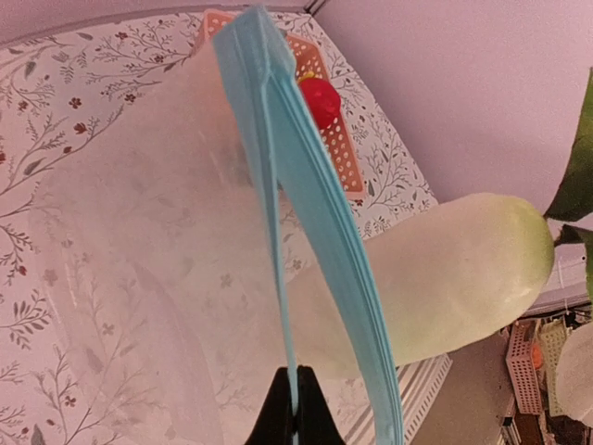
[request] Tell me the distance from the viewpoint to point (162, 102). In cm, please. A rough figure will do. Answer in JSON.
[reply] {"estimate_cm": 37}
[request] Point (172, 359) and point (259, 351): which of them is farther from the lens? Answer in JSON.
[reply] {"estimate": "point (259, 351)"}
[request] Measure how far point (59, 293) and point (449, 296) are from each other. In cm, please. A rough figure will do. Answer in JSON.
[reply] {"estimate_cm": 34}
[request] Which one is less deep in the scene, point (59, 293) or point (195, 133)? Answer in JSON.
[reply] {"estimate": "point (59, 293)"}
